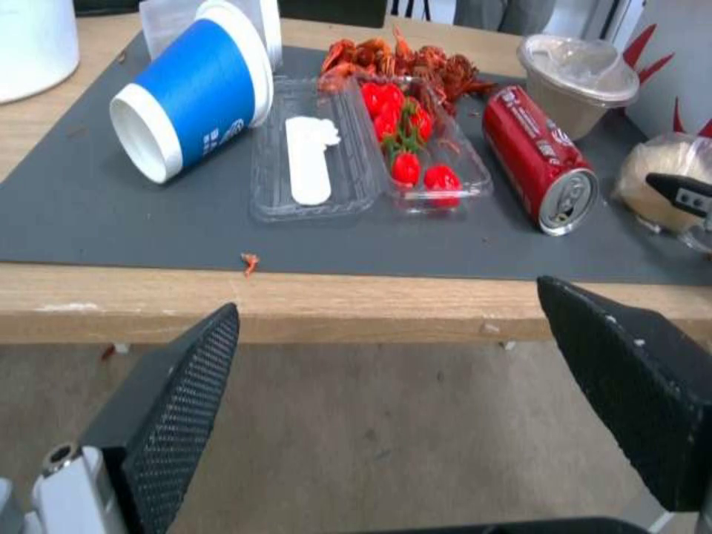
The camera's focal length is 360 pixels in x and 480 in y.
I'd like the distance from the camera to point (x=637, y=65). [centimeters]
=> 53.6 cm.
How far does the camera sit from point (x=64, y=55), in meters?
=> 0.375 m.
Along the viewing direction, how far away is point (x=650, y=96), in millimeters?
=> 508 mm.
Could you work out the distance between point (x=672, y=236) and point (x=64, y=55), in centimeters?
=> 63.7 cm.
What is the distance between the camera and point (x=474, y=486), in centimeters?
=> 93.7 cm.
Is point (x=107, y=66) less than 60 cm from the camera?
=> Yes.
